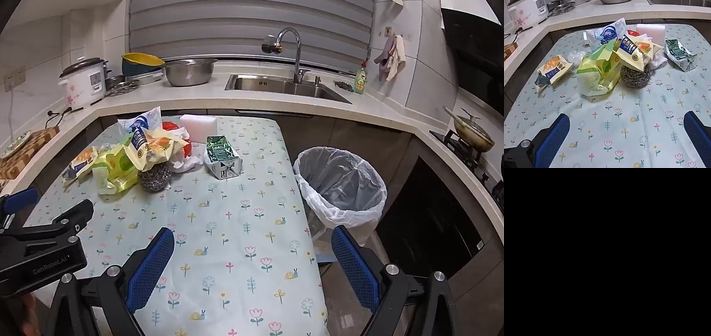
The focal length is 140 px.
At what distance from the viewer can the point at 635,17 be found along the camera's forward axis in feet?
1.940

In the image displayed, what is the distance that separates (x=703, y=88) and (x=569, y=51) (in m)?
0.495

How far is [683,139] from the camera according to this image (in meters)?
0.221

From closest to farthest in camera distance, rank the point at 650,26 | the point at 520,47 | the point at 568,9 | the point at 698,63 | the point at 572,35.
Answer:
the point at 698,63
the point at 650,26
the point at 520,47
the point at 572,35
the point at 568,9

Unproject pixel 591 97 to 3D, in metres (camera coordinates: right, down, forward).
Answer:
(-0.039, 0.034, 0.345)

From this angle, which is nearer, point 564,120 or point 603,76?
point 564,120

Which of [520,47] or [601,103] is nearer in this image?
[601,103]

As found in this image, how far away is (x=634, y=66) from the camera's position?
10.47 inches

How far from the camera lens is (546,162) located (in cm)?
7.5

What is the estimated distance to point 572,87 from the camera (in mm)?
388

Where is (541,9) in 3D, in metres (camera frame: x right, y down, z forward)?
(-0.410, -0.426, 0.680)

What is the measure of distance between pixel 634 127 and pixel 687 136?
4.17 inches

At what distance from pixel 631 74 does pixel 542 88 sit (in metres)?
0.266

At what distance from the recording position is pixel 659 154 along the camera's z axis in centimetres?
21.5

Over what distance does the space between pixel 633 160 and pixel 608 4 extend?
81.6 centimetres

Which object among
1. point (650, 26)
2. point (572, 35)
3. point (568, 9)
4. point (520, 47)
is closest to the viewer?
point (650, 26)

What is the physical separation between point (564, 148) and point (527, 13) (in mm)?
743

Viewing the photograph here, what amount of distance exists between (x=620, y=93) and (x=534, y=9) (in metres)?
0.708

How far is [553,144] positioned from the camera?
0.284 feet

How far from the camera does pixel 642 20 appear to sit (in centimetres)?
61.0

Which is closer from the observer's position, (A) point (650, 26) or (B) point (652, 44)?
(B) point (652, 44)

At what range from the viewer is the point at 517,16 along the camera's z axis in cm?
62.9

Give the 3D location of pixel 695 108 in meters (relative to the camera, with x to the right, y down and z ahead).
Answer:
(0.188, 0.057, 0.257)
